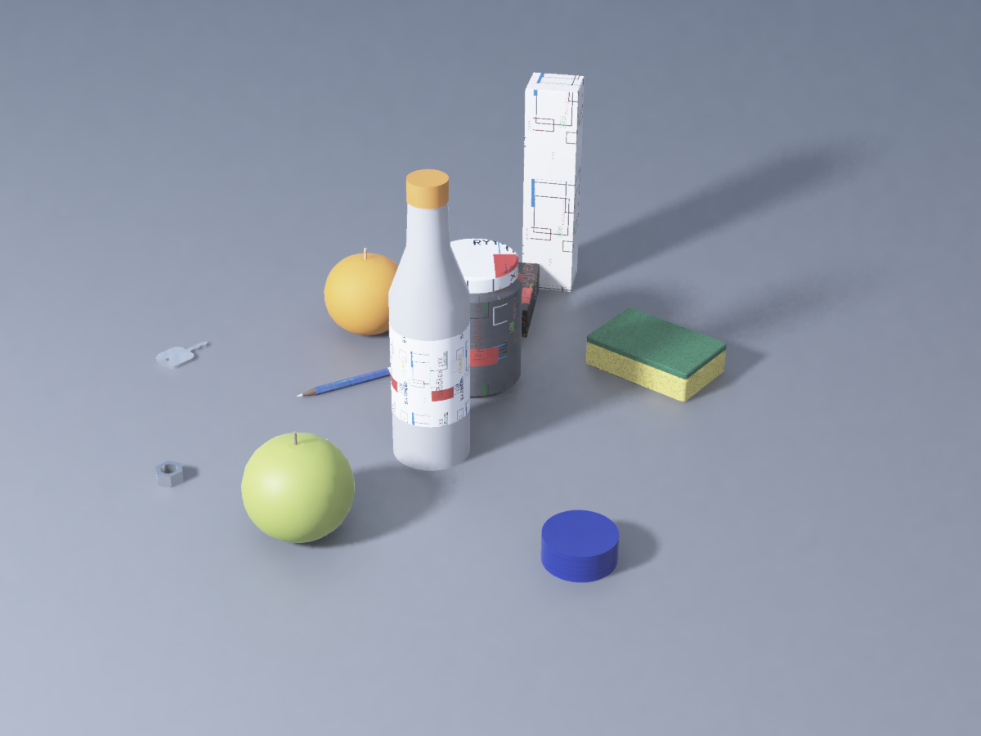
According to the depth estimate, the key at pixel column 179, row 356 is 4.5 feet from the camera.
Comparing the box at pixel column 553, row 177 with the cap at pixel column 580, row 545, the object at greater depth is the box.
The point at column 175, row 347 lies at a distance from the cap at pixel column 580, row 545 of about 1.5 feet.
